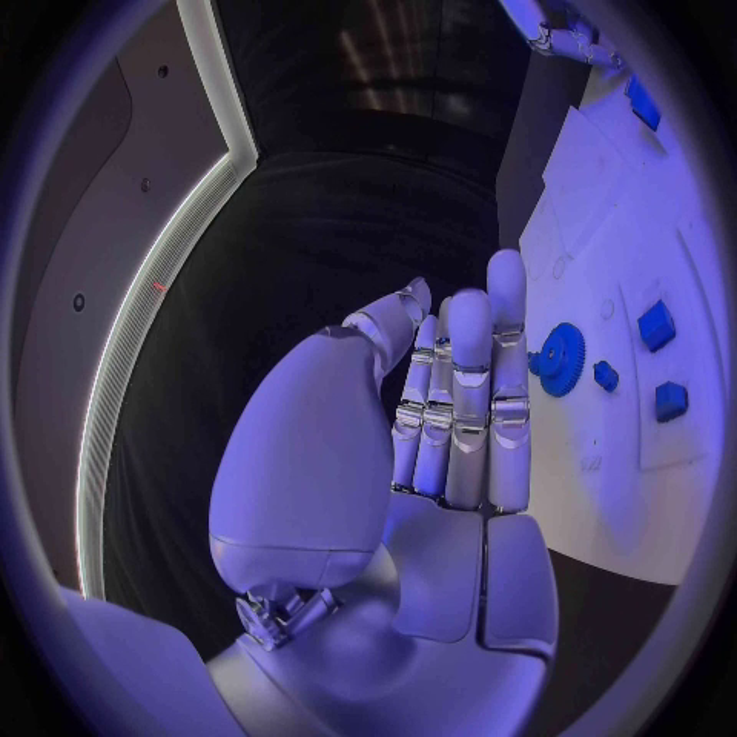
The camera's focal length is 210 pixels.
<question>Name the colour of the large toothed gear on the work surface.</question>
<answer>The large gear is blue.</answer>
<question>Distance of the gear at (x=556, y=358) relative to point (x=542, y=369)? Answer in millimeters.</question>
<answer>roughly 20 mm</answer>
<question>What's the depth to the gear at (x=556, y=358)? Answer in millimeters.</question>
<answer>roughly 147 mm</answer>
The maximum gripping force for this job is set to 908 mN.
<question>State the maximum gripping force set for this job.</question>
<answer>The maximum gripping force is 908 mN.</answer>
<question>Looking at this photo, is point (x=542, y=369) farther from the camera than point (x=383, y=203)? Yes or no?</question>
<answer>no</answer>
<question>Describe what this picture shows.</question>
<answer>A wrist-camera view shows a robotic hand with jointed fingers beside a pale work surface holding several small parts, including a toothed gear, with dark fabric and a lit strip in the background.</answer>
